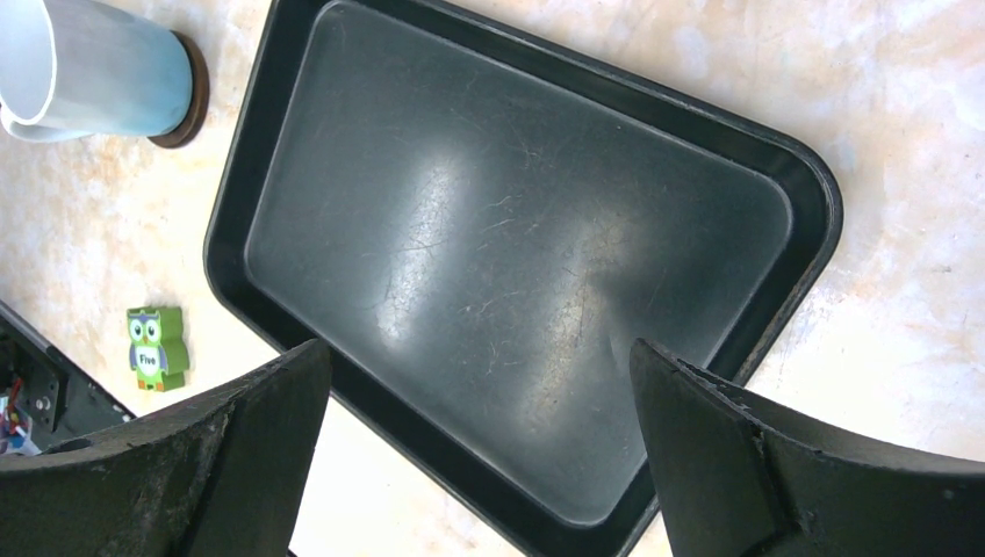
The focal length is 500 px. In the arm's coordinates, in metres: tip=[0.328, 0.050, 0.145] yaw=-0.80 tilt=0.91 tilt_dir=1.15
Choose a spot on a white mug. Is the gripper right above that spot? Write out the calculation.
White mug: at (93, 63)
Spot straight below the gripper: (588, 309)
Error right in the picture ~ -0.299 m
Error up in the picture ~ 0.151 m
Picture right, in the arm's axes = (cos(yaw), sin(yaw)) = (cos(-0.80), sin(-0.80)) = (0.697, -0.717)
Picture up, in the arm's axes = (-sin(yaw), cos(yaw)) = (0.717, 0.697)
Move = error right * picture right + error up * picture up = -0.299 * (0.697, -0.717) + 0.151 * (0.717, 0.697) = (-0.100, 0.320) m
New position = tip + move = (0.328, 0.050) + (-0.100, 0.320) = (0.228, 0.370) m
Length of the move = sqrt((-0.100)**2 + 0.320**2) = 0.335 m
Lined up (within 0.02 m)? 0.335 >= 0.02, so no
